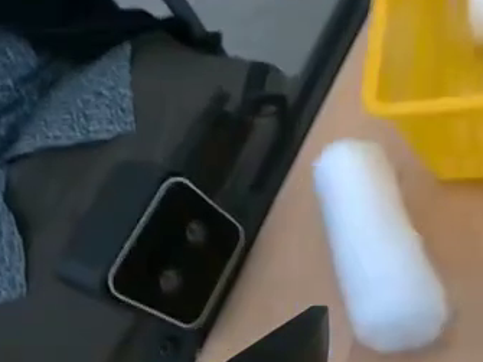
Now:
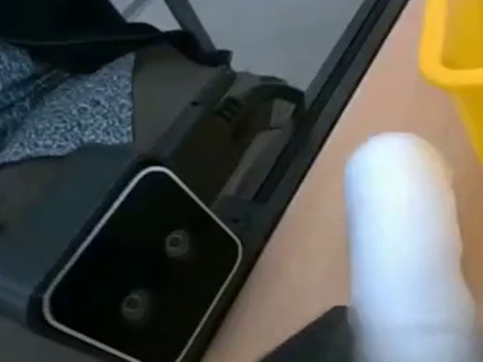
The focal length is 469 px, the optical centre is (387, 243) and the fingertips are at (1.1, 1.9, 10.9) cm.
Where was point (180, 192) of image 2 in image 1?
[195, 194]
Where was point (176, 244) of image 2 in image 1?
[193, 232]
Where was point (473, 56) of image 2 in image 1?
[408, 87]
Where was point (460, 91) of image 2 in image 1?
[394, 118]
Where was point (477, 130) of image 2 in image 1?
[413, 143]
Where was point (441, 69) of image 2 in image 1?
[377, 104]
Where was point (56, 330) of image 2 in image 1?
[118, 300]
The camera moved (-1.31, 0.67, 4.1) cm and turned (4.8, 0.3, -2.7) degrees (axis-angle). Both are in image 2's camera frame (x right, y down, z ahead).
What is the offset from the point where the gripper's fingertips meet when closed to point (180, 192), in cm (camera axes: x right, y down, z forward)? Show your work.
In image 1: (195, 194)
Lens distortion: small
With the camera's turn undone = (195, 194) rotated by (-4.8, -0.3, 2.7) degrees = (195, 224)
Shift in y = 224 - 192 = 32 px
Pixels from centre = 224 - 243 = -19 px
Depth = (focal length × move down - pixels from centre × move ahead) / shift = (469 × 0.67 - (-19) × 4.1) / 32 = (314.23 - (-77.9)) / 32 = 392.13 / 32 = 12.3 cm
Right of the camera = (x - centre x) × depth / focal length = (180 - 387) × 12.3 / 469 = -5.4 cm
Down from the camera = (y - centre y) × depth / focal length = (192 - 243) × 12.3 / 469 = -1.3 cm
From the fingertips = (right, down, depth) - fingertips = (-5.4, -1.3, 12.3) - (1.1, 1.9, 10.9) = (-6.5, -3.2, 1.4) cm
Between the fingers? no
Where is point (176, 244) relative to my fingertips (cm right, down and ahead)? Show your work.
In image 1: (193, 232)
Lens distortion: small
With the camera's turn undone = (193, 232) rotated by (-4.8, -0.3, 2.7) degrees = (190, 262)
Shift in y = 262 - 244 = 18 px
Pixels from centre = 262 - 243 = 19 px
Depth = (focal length × move down - pixels from centre × move ahead) / shift = (469 × 0.67 - 19 × 4.1) / 18 = (314.23 - 77.9) / 18 = 236.33 / 18 = 13.1 cm
Right of the camera = (x - centre x) × depth / focal length = (176 - 387) × 13.1 / 469 = -5.9 cm
Down from the camera = (y - centre y) × depth / focal length = (244 - 243) × 13.1 / 469 = 0.0 cm
From the fingertips = (right, down, depth) - fingertips = (-5.9, 0.0, 13.1) - (1.1, 1.9, 10.9) = (-7.0, -1.9, 2.2) cm
Between the fingers? no
